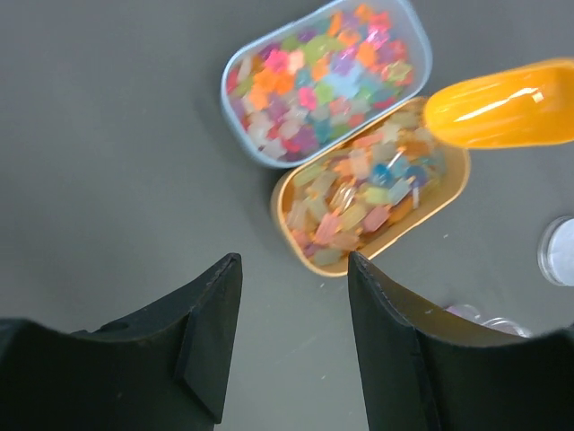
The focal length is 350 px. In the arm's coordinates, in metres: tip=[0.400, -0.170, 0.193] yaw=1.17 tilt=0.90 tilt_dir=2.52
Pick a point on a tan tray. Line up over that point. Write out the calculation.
Tan tray: at (457, 159)
Going straight down, the gripper lands at: (246, 237)
Error right in the image: about 0.202 m
Error up in the image: about 0.072 m
Image right, in the arm's axes = (cos(yaw), sin(yaw)) = (cos(1.17), sin(1.17)) = (0.390, 0.921)
Image up, in the arm's axes = (-sin(yaw), cos(yaw)) = (-0.921, 0.390)
Move = error right * image right + error up * image up = 0.202 * (0.390, 0.921) + 0.072 * (-0.921, 0.390) = (0.012, 0.214) m
Target = tip + move = (0.400, -0.170) + (0.012, 0.214) = (0.412, 0.044) m
Distance to move = sqrt(0.012^2 + 0.214^2) = 0.214 m
Lined up before the move (within 0.02 m)? 0.214 >= 0.02, so no
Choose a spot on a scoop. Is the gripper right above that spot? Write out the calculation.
Scoop: at (521, 107)
Going straight down, the gripper lands at: (246, 237)
Error right in the image: about 0.186 m
Error up in the image: about 0.096 m
Image right, in the arm's axes = (cos(yaw), sin(yaw)) = (cos(1.17), sin(1.17)) = (0.390, 0.921)
Image up, in the arm's axes = (-sin(yaw), cos(yaw)) = (-0.921, 0.390)
Move = error right * image right + error up * image up = 0.186 * (0.390, 0.921) + 0.096 * (-0.921, 0.390) = (-0.016, 0.209) m
Target = tip + move = (0.400, -0.170) + (-0.016, 0.209) = (0.384, 0.039) m
Distance to move = sqrt((-0.016)^2 + 0.209^2) = 0.210 m
Lined up (within 0.02 m)? 0.210 >= 0.02, so no
